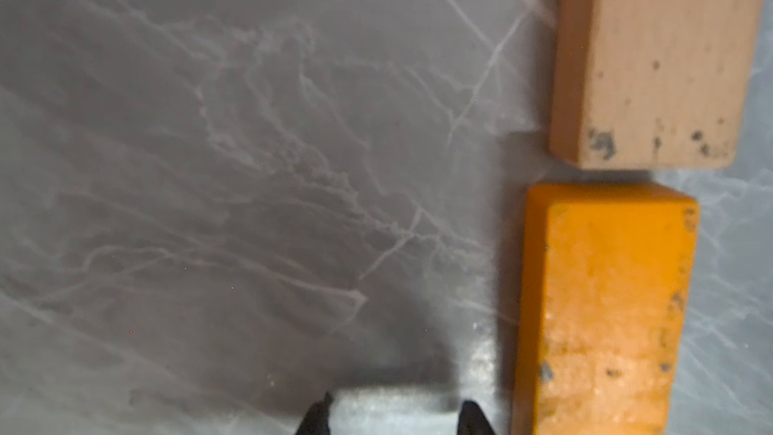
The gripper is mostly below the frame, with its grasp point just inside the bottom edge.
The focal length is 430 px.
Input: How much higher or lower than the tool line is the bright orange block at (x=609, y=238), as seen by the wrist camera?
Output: 4.4 centimetres up
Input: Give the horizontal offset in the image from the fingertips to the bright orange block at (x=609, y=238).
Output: 3.9 centimetres to the right
